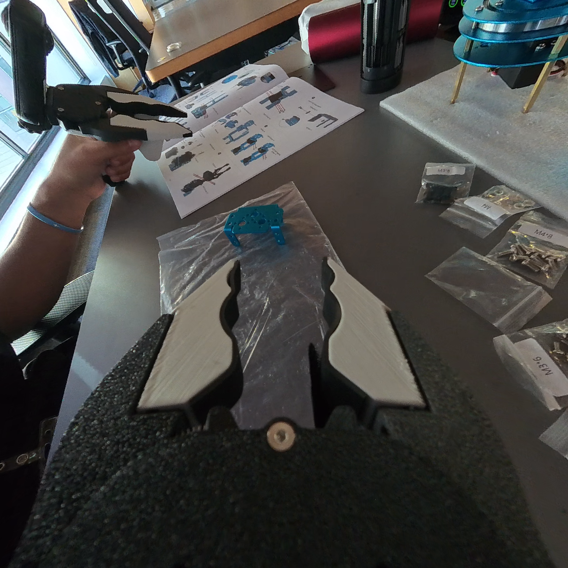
- closest to cam between the surface at column 73, row 5 and the surface at column 370, row 182?
- I'd say the surface at column 370, row 182.
- How far from the camera would you say the surface at column 198, row 0 is (m)? Round it.
- Approximately 1.44 metres.
- Is the surface at column 286, row 530 more distant from the camera than 0.086 metres? (Y/N)
- N
- Am I right that the surface at column 100, row 142 is closer to the camera than the surface at column 98, row 22, or not? (Y/N)
- Y
- does the camera sit more than 0.1 metres from the surface at column 111, row 112
(Y/N)
- Y
